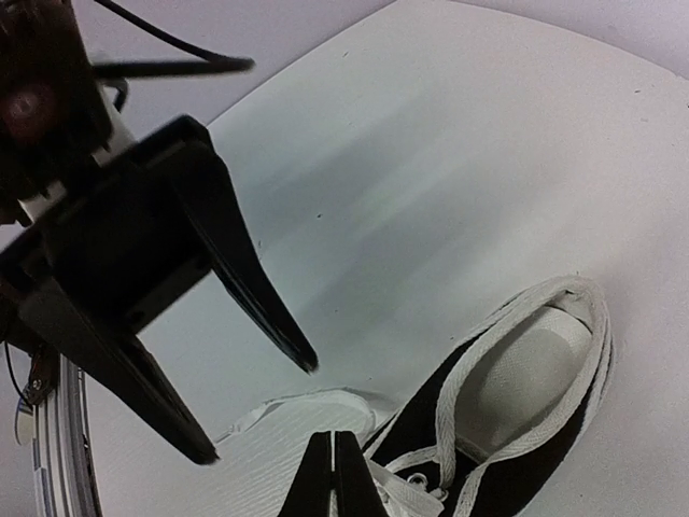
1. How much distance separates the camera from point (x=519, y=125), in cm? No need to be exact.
Close to 28cm.
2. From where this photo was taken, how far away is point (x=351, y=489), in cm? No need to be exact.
About 7cm.
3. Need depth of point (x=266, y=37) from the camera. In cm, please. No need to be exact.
Its depth is about 50cm.
